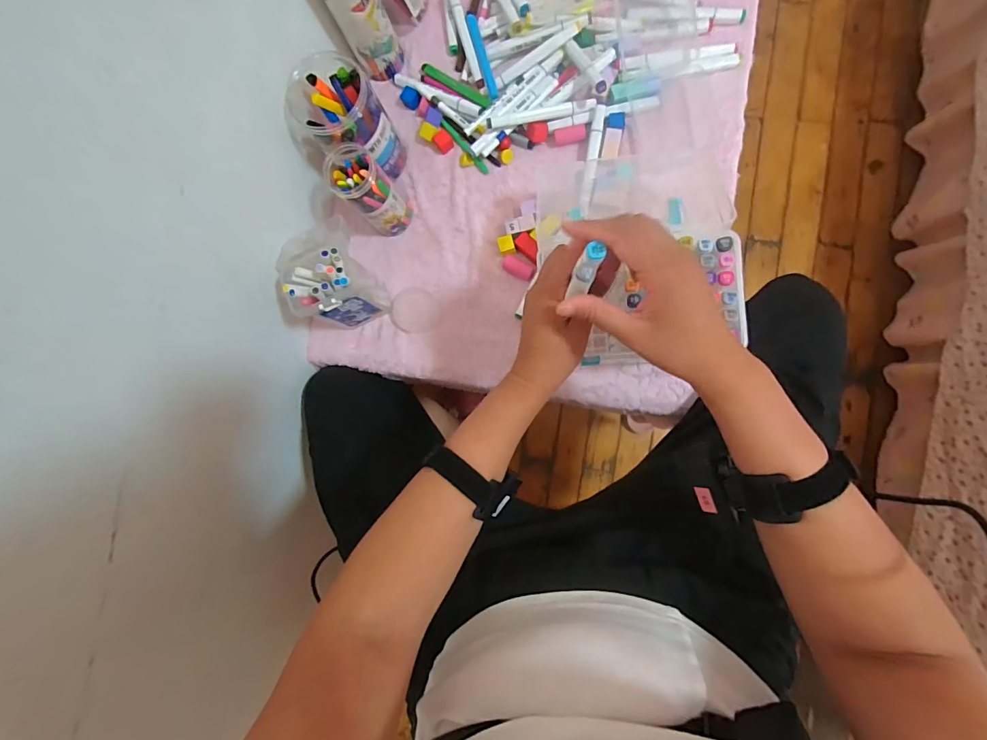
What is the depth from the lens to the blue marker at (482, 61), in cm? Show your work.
Edges: (469, 12), (494, 99)
True size across the view ≈ 12.3 cm
Apparent size = √((494 − 469)² + (99 − 12)²) = 91 px
Focal length ≈ 420 px
Distance from the camera = focal length × true size / apparent size = 420 × 12.3 / 91 = 56.8 cm
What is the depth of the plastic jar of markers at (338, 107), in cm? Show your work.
Edges: (324, 51), (393, 178)
True size across the view ≈ 18.9 cm
Apparent size = √((393 − 324)² + (178 − 51)²) = 145 px
Distance from the camera = focal length × true size / apparent size = 420 × 18.9 / 145 = 54.7 cm
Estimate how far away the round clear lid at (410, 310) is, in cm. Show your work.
Edges: (390, 311), (437, 311)
True size across the view ≈ 6.5 cm
Apparent size = 437 − 390 = 47 px
Distance from the camera = focal length × true size / apparent size = 420 × 6.5 / 47 = 58.1 cm
